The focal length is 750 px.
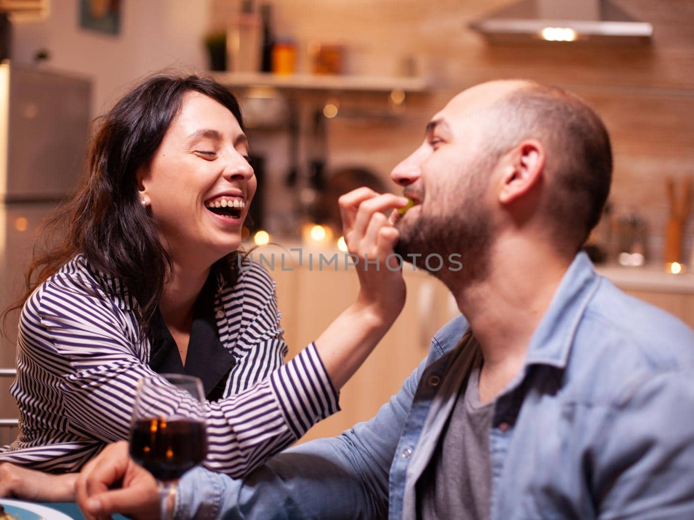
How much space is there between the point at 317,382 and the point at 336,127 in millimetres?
2935

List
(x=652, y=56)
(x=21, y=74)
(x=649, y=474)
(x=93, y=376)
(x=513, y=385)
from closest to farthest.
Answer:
(x=649, y=474)
(x=513, y=385)
(x=93, y=376)
(x=21, y=74)
(x=652, y=56)

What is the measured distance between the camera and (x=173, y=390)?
0.86 metres

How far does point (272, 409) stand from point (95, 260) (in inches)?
19.6

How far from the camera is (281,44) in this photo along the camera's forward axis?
3.68 metres

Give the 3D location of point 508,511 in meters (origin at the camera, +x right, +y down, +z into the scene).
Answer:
(0.19, 0.30, 0.89)

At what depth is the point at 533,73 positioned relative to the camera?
3.59 metres

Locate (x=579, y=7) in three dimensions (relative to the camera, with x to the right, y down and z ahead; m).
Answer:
(0.97, -1.05, 3.10)

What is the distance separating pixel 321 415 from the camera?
107 cm

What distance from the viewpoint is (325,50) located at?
3.69 metres

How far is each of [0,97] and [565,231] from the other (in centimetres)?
216

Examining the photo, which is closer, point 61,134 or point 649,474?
point 649,474

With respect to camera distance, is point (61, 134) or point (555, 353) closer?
point (555, 353)

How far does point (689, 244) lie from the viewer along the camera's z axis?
137 inches

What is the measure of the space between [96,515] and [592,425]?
61 cm

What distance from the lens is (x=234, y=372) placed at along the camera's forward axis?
138cm

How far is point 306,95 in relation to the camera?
153 inches

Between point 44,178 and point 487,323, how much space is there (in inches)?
87.3

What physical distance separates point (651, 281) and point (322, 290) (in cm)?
138

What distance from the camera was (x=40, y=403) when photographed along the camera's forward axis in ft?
4.38

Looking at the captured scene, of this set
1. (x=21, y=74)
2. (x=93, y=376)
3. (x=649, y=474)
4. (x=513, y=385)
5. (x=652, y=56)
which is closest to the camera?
(x=649, y=474)

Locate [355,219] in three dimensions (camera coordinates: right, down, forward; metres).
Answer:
(0.01, -0.06, 1.16)

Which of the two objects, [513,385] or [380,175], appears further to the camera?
[380,175]
